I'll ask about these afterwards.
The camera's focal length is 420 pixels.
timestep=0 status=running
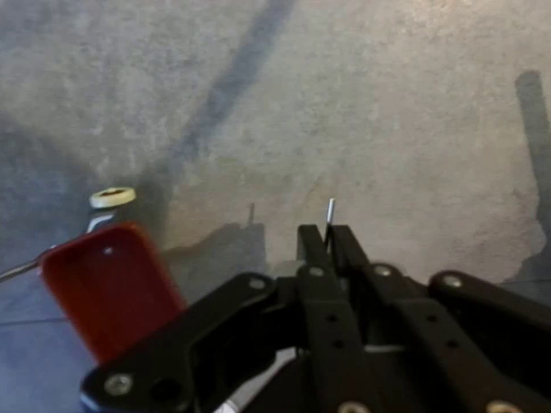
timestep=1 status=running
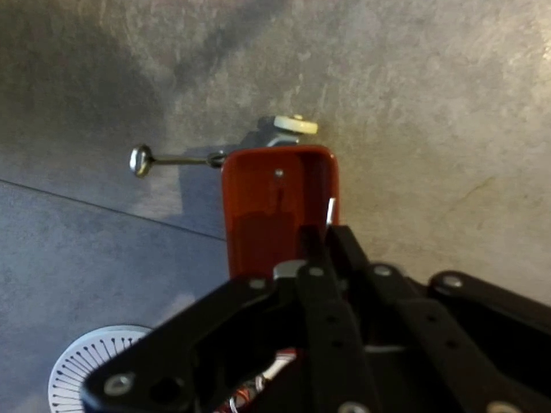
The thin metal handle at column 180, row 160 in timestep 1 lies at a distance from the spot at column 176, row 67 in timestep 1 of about 46 millimeters.
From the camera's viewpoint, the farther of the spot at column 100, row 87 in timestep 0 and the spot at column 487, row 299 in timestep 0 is the spot at column 100, row 87 in timestep 0.
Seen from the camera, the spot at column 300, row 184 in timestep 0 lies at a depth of 222 millimeters.
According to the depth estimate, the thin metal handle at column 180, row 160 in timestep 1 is 213 millimeters from the camera.
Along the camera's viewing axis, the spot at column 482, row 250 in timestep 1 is 233 millimeters out.
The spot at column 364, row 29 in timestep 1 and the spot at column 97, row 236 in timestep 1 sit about 177 millimeters from each other.
